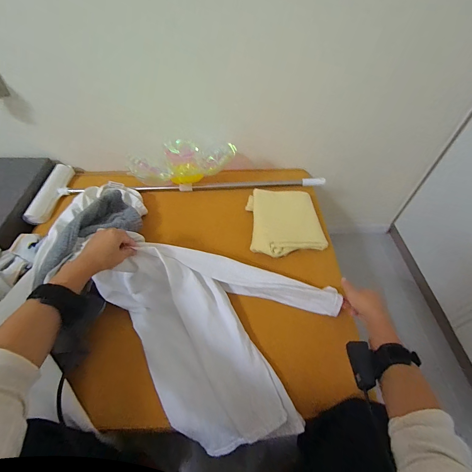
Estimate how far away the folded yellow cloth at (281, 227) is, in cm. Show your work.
Opposite edges: (251, 242), (328, 242)
True size ≈ 21.8 cm
Size in the image = 328 − 251 = 77 px
Focal length ≈ 260 px
Depth = focal length × true size / size in the image = 260 × 21.8 / 77 = 73.6 cm
